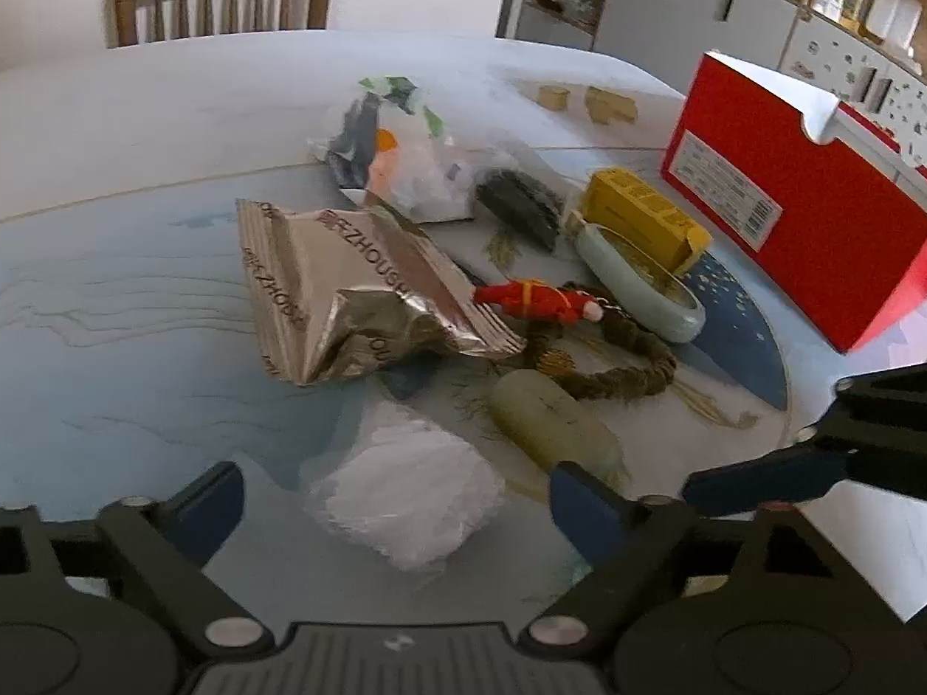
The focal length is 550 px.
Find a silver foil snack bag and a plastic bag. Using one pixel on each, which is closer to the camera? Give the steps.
Silver foil snack bag: at (347, 290), depth ≈ 18.5 cm
Plastic bag: at (412, 490), depth ≈ 15.8 cm
Compare the depths: 15.8 < 18.5
Closer: plastic bag
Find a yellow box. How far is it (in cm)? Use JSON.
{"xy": [618, 200], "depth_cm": 29.4}
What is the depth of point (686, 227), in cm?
27.3
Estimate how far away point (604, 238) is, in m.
0.268
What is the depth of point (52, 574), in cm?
6.4
